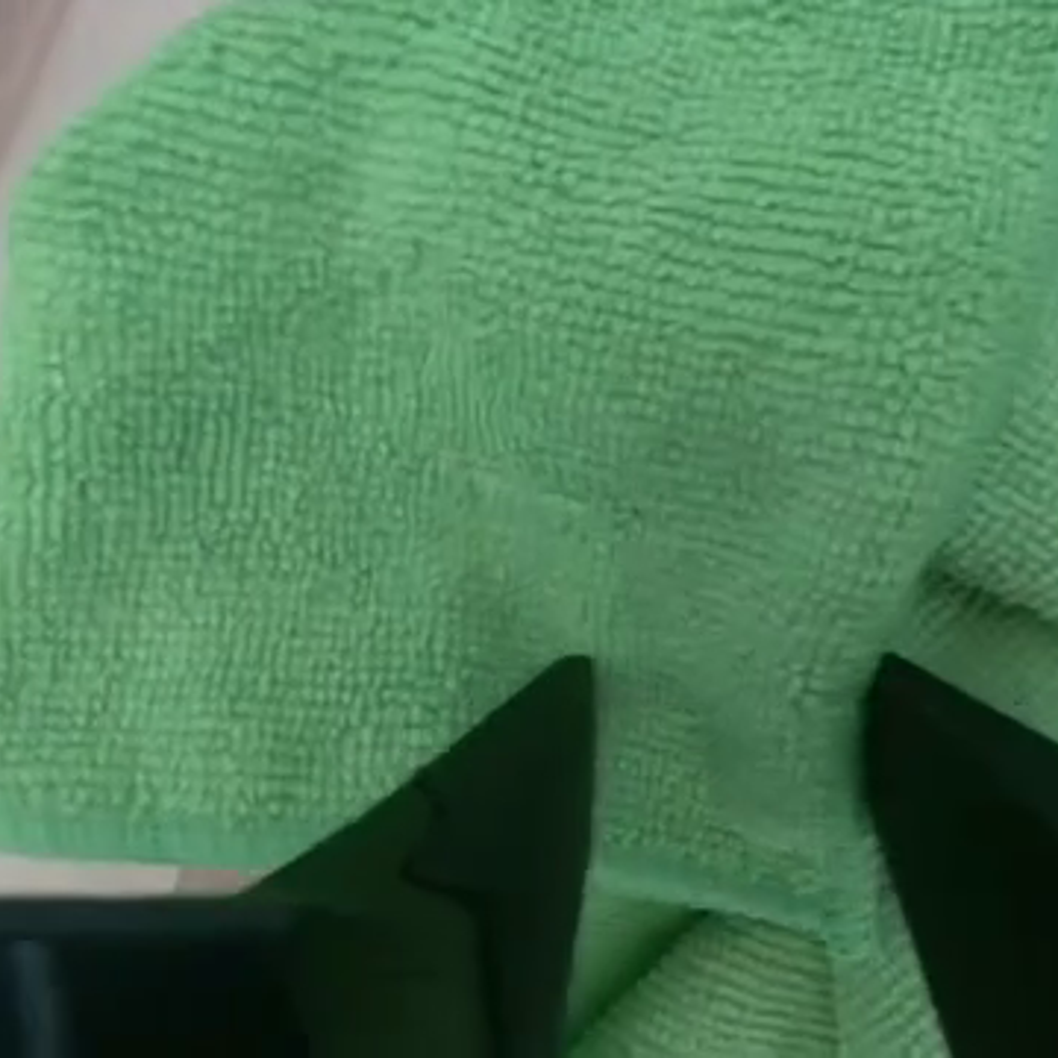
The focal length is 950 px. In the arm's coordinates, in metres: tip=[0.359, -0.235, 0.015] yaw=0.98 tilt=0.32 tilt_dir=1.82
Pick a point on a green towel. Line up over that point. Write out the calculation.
Green towel: pixel (709, 589)
Where the gripper would land: (733, 703)
Error right in the picture ~ -0.007 m
Error up in the picture ~ 0.016 m
Picture right, in the arm's axes = (cos(yaw), sin(yaw)) = (cos(0.98), sin(0.98)) = (0.557, 0.830)
Picture up, in the arm's axes = (-sin(yaw), cos(yaw)) = (-0.830, 0.557)
Move = error right * picture right + error up * picture up = -0.007 * (0.557, 0.830) + 0.016 * (-0.830, 0.557) = (-0.017, 0.003) m
Goal = tip + move = (0.359, -0.235) + (-0.017, 0.003) = (0.342, -0.232) m
Length of the move = sqrt((-0.017)**2 + 0.003**2) = 0.017 m
Lined up before the move (within 0.02 m)? 0.017 < 0.02, so yes
